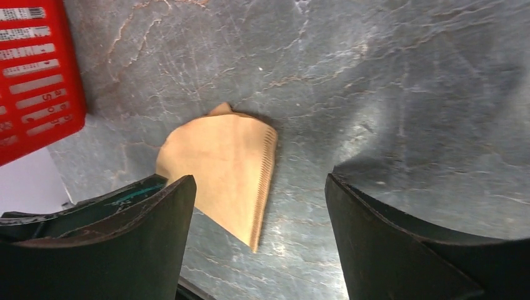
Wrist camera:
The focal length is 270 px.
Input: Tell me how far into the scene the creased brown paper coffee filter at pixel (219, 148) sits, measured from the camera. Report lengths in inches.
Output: approx. 7.4 in
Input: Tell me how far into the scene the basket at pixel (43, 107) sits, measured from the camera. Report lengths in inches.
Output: approx. 9.9 in
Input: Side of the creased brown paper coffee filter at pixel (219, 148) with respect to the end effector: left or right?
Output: left
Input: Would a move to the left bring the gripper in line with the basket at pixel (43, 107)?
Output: yep
